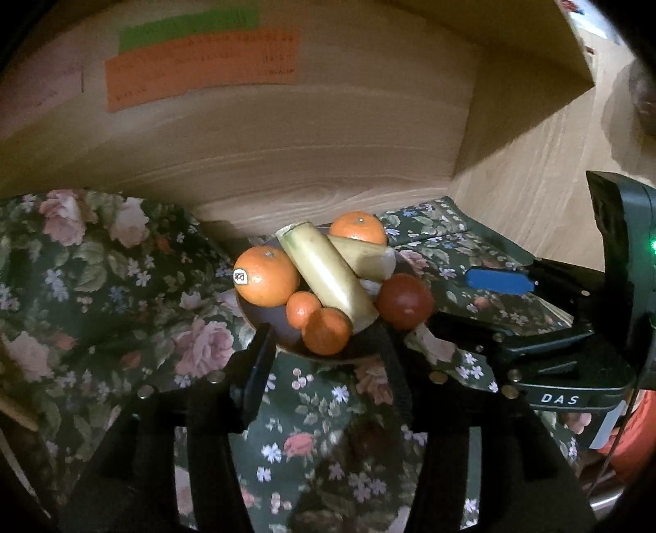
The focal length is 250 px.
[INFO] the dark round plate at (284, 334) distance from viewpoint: 20.8cm
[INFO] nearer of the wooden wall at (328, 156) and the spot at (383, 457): the spot at (383, 457)
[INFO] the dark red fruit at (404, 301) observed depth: 19.9cm
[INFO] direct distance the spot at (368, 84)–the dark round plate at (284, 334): 30.1cm
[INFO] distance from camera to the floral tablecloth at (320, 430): 16.1cm
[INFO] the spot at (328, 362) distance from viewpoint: 18.3cm
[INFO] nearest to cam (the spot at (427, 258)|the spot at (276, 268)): the spot at (276, 268)
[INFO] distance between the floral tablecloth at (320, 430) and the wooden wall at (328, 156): 30.0cm
